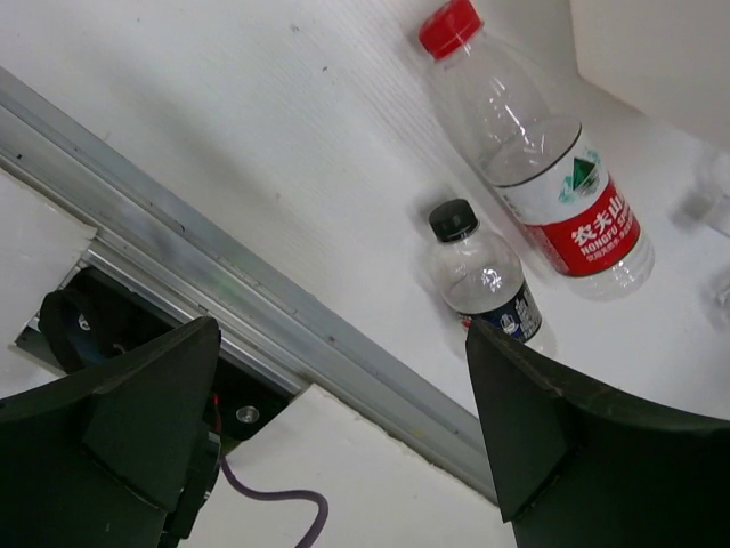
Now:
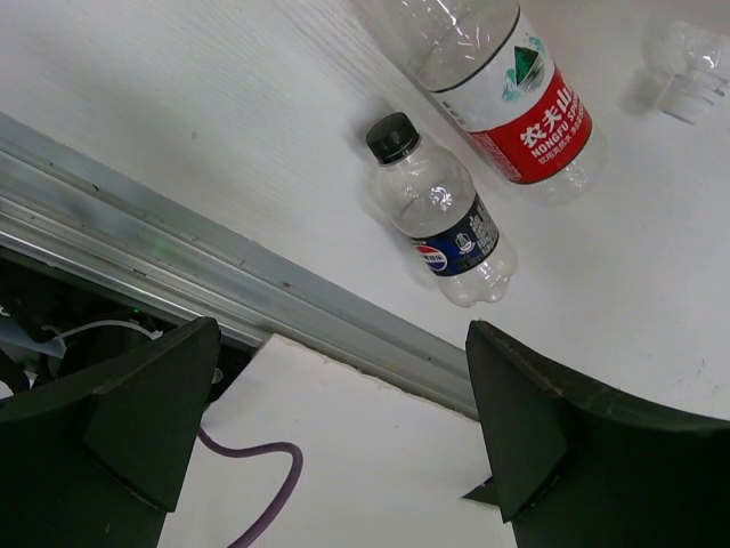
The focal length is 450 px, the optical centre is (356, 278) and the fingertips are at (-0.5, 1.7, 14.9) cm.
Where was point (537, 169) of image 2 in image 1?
[585, 265]
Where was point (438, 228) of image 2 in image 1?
[485, 306]
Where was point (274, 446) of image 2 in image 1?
[301, 494]
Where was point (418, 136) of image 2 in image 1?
[476, 222]
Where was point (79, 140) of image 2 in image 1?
[179, 187]
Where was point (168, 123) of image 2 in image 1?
[256, 182]
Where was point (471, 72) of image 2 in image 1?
[533, 174]
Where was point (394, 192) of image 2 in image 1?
[446, 268]
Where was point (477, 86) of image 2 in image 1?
[537, 186]
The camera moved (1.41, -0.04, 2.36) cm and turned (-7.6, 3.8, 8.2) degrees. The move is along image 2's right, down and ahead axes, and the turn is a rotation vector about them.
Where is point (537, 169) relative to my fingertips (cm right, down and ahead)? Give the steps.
Same point in image 1: (585, 265)
Lens distortion: small
With the camera's turn undone = (585, 265) rotated by (7.6, -3.8, -8.2) degrees = (544, 176)
Shift in x = 544 - 537 = 7 px, too small to triangulate
Depth ≈ 27.4 cm
Right of the camera ≈ 11.2 cm
Down from the camera ≈ -6.7 cm
From the fingertips = (right, down, depth) - fingertips = (11.2, -6.7, 27.4) - (-0.5, 1.7, 14.9) = (11.7, -8.4, 12.5) cm
Between the fingers? no
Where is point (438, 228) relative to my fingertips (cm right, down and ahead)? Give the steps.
Same point in image 1: (485, 306)
Lens distortion: small
With the camera's turn undone = (485, 306) rotated by (7.6, -3.8, -8.2) degrees = (452, 230)
Shift in x = 452 - 438 = 14 px
Pixels from centre = 452 - 356 = 96 px
Depth = (focal length · move right - pixels from centre · move ahead) / shift = (450 · 1.41 - 96 · 2.36) / 14 = (634.5 - 226.56) / 14 = 407.94 / 14 = 29.1 cm
Right of the camera = (x - centre x) · depth / focal length = (438 - 356) · 29.1 / 450 = 5.3 cm
Down from the camera = (y - centre y) · depth / focal length = (228 - 278) · 29.1 / 450 = -3.2 cm
From the fingertips = (right, down, depth) - fingertips = (5.3, -3.2, 29.1) - (-0.5, 1.7, 14.9) = (5.8, -4.9, 14.2) cm
Between the fingers? no
